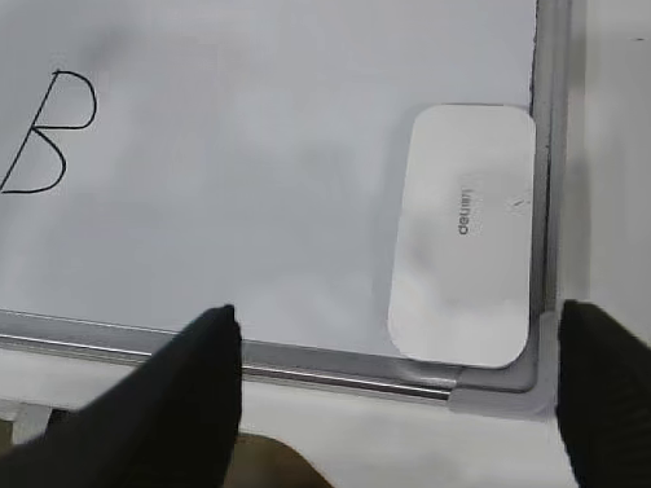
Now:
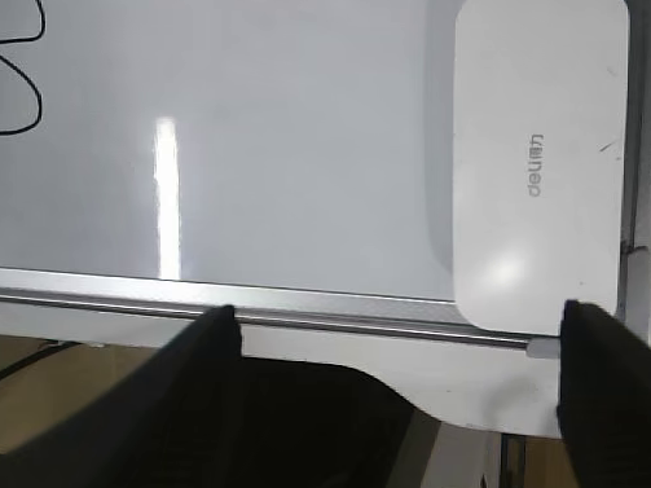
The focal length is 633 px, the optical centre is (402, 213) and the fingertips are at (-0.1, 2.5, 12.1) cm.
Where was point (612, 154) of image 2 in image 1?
[523, 209]
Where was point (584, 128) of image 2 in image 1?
[502, 189]
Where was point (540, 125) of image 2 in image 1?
[469, 181]
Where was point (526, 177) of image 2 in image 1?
[457, 219]
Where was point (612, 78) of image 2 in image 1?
[523, 160]
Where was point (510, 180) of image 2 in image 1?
[445, 221]
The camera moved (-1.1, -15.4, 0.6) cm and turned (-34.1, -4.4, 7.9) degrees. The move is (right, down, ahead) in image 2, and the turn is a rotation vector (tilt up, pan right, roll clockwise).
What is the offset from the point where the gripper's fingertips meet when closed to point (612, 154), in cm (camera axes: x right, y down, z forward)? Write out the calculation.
Match in image 1: (523, 209)
Lens distortion: small
Corrected for the turn = (523, 209) rotated by (34.1, 4.4, -7.9) degrees = (576, -253)
Shift in y = -253 - 154 = -407 px
Pixels from centre = -253 - 213 = -466 px
Depth = (focal length × move down - pixels from centre × move ahead) / shift = (633 × (-15.4) - (-466) × 0.6) / (-407) = (-9748.2 - (-279.6)) / (-407) = -9468.6 / (-407) = 23.3 cm
Right of the camera = (x - centre x) × depth / focal length = (612 - 402) × 23.3 / 633 = 7.7 cm
Down from the camera = (y - centre y) × depth / focal length = (154 - 213) × 23.3 / 633 = -2.2 cm
Offset = (right, down, depth) - fingertips = (7.7, -2.2, 23.3) - (-0.1, 2.5, 12.1) = (7.8, -4.7, 11.2) cm
Between the fingers? no
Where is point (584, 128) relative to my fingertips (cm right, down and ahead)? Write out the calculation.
Match in image 1: (502, 189)
Lens distortion: small
Corrected for the turn = (502, 189) rotated by (34.1, 4.4, -7.9) degrees = (549, -279)
Shift in y = -279 - 128 = -407 px
Pixels from centre = -279 - 213 = -492 px
Depth = (focal length × move down - pixels from centre × move ahead) / shift = (633 × (-15.4) - (-492) × 0.6) / (-407) = (-9748.2 - (-295.2)) / (-407) = -9453 / (-407) = 23.2 cm
Right of the camera = (x - centre x) × depth / focal length = (584 - 402) × 23.2 / 633 = 6.7 cm
Down from the camera = (y - centre y) × depth / focal length = (128 - 213) × 23.2 / 633 = -3.1 cm
Offset = (right, down, depth) - fingertips = (6.7, -3.1, 23.2) - (-0.1, 2.5, 12.1) = (6.8, -5.6, 11.1) cm
Between the fingers? no
